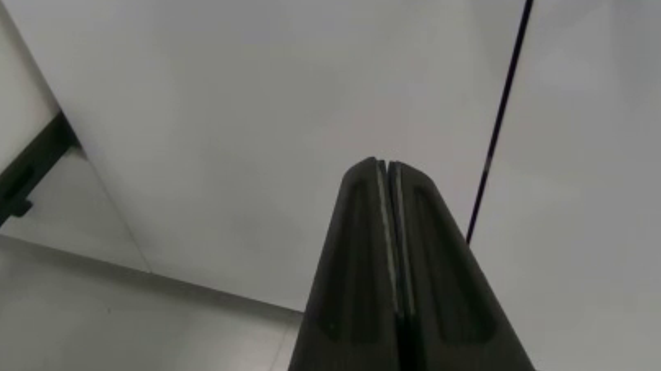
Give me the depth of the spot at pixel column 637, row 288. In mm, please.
451 mm

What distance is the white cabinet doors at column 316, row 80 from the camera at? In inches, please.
15.9 in

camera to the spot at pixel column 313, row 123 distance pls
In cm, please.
43.8 cm

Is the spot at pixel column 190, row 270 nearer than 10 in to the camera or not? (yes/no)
no

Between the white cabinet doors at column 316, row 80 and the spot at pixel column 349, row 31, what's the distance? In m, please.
0.054 m

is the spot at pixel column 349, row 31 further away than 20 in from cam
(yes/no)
no

